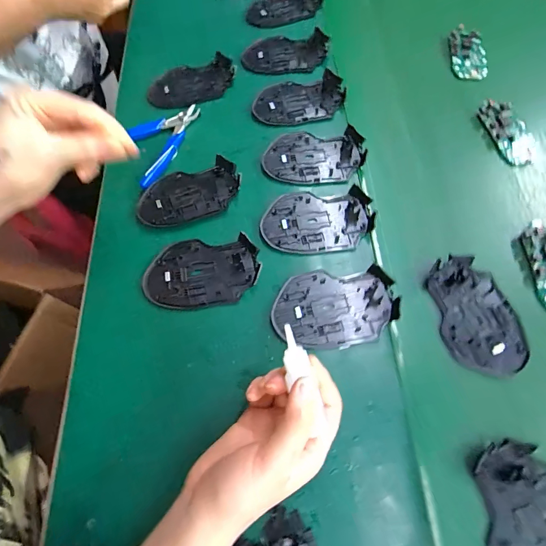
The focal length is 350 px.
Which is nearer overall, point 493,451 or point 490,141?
point 493,451

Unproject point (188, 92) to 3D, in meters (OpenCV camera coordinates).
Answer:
(-0.112, -0.240, 0.462)

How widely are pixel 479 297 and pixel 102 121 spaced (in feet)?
1.22

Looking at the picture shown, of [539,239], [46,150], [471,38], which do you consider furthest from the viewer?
[471,38]

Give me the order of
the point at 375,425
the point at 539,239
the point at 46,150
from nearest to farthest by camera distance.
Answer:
the point at 46,150
the point at 375,425
the point at 539,239

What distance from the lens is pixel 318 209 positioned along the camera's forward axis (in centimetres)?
37.7

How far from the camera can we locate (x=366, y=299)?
0.33 metres

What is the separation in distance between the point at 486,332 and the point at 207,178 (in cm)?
32.8

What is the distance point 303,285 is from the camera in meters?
0.34

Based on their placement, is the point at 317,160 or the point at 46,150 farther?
the point at 317,160

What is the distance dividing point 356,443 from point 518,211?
0.30 m

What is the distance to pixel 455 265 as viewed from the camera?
349mm

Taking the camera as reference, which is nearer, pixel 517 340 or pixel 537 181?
pixel 517 340

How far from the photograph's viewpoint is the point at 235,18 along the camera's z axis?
21.12 inches

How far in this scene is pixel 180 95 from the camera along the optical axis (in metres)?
0.46

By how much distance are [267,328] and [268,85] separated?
32.6 cm

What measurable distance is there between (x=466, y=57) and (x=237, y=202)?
1.258 ft

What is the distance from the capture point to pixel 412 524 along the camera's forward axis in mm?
264

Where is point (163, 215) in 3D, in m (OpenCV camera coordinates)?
(-0.120, -0.064, 0.382)

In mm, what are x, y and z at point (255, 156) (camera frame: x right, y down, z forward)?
(-21, -137, 409)

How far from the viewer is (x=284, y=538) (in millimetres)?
260

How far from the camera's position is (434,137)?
43.3cm

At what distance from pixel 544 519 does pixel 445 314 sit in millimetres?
170
